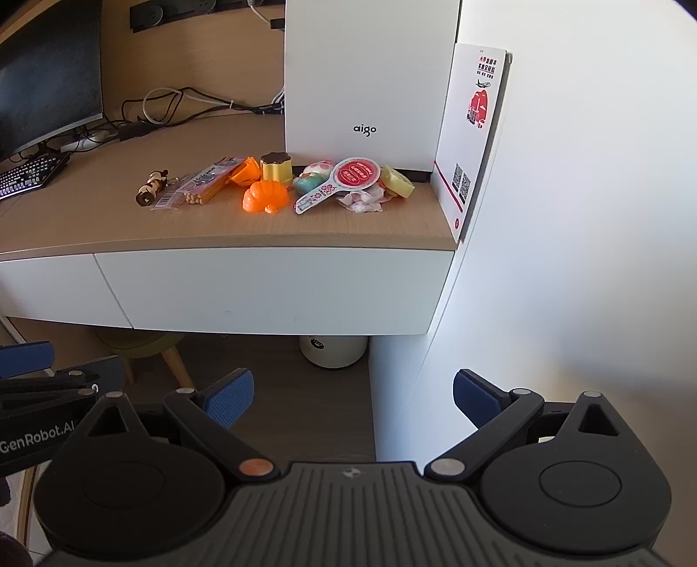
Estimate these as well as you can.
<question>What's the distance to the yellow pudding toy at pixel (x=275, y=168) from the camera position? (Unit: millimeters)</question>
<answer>387 millimeters.</answer>
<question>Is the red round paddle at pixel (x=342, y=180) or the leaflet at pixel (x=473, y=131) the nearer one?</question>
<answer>The leaflet.</answer>
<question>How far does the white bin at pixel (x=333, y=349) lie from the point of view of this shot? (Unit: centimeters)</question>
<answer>105.6 centimeters.</answer>
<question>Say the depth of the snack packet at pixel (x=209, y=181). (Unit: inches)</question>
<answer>15.1 inches.</answer>
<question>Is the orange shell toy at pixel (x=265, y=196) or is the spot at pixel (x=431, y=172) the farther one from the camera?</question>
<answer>The spot at pixel (x=431, y=172).</answer>
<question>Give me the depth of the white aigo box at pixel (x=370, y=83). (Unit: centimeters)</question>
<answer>34.4 centimeters.</answer>
